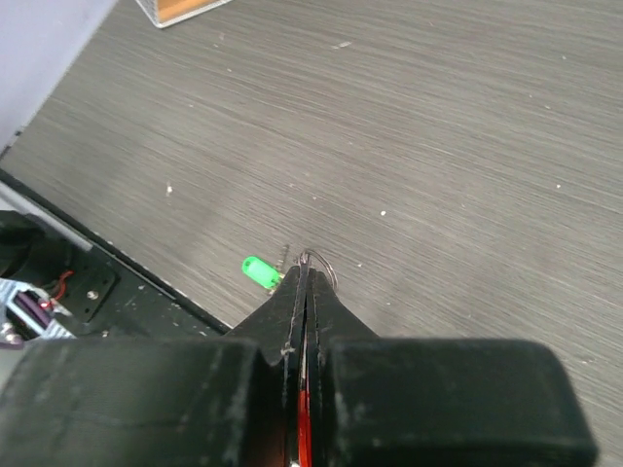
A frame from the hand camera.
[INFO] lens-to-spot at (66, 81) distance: 611mm
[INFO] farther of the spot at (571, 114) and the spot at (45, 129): the spot at (45, 129)
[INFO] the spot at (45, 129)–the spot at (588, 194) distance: 731mm
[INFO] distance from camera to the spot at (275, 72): 504mm
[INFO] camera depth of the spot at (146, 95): 553mm
